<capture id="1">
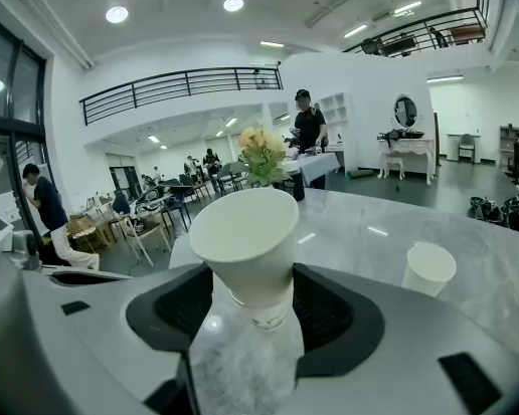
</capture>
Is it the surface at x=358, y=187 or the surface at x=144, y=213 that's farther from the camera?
the surface at x=358, y=187
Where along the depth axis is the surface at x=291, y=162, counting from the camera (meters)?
~0.57 m
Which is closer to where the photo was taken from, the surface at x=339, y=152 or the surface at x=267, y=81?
the surface at x=339, y=152
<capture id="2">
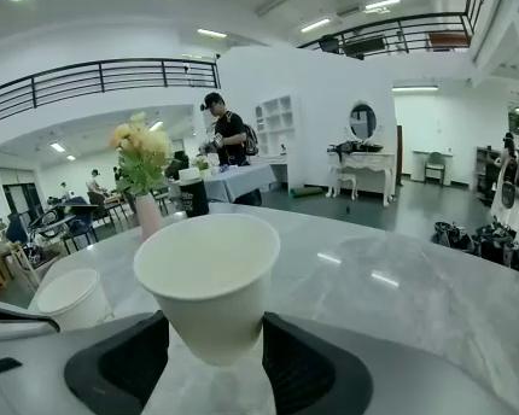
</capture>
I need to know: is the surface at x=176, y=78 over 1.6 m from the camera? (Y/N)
Y
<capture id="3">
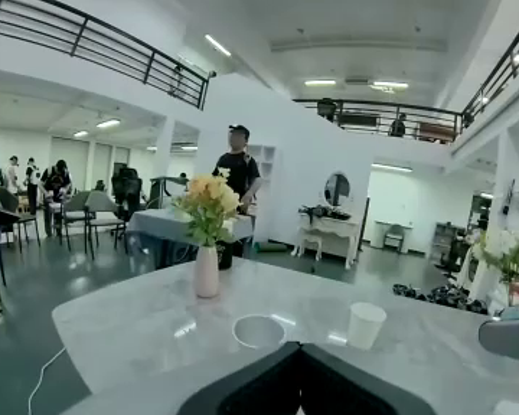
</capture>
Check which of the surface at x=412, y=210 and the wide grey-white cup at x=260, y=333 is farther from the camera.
the surface at x=412, y=210
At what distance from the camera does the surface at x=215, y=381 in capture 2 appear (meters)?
~0.12 m
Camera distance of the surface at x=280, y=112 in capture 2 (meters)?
~3.57 m
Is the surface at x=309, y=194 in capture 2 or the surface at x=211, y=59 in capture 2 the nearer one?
the surface at x=309, y=194 in capture 2
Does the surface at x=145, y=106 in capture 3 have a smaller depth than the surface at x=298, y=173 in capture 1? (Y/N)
N
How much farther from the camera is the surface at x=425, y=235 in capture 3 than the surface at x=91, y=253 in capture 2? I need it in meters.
4.23 m
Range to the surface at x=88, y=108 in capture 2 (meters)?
~2.49 m
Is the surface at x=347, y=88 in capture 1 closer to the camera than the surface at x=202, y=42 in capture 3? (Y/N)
Y
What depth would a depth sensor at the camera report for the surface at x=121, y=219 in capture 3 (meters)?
~3.19 m
